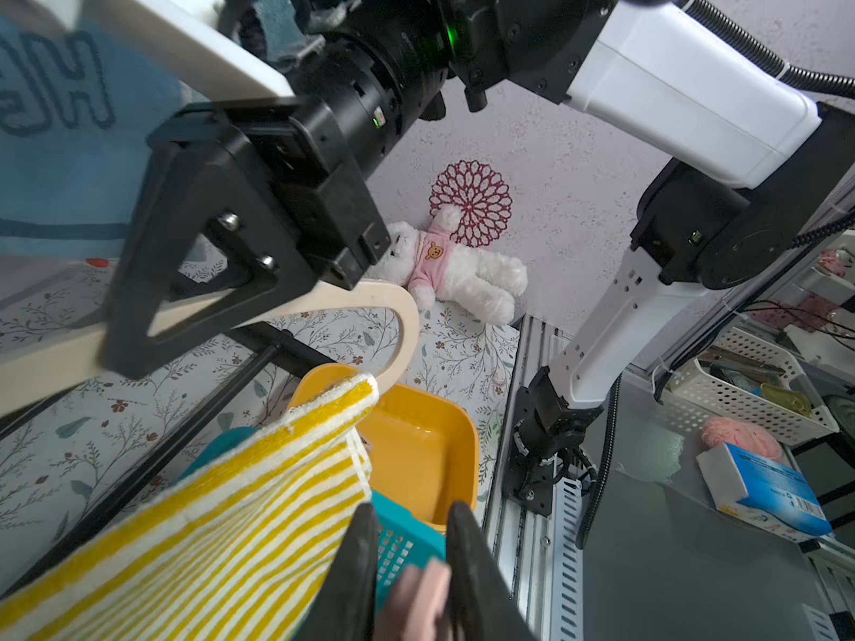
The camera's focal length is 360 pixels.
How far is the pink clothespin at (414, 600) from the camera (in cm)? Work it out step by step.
True size: about 1.1 cm
Edges: (389, 596), (445, 607)
Apparent size = sqrt((445 - 389)^2 + (607 - 596)^2) = 57 px
Distance from the camera = focal length * true size / apparent size = 360 * 1.1 / 57 = 6.9 cm
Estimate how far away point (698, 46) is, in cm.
17.3
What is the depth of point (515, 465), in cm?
52.7
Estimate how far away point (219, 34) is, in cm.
11.7
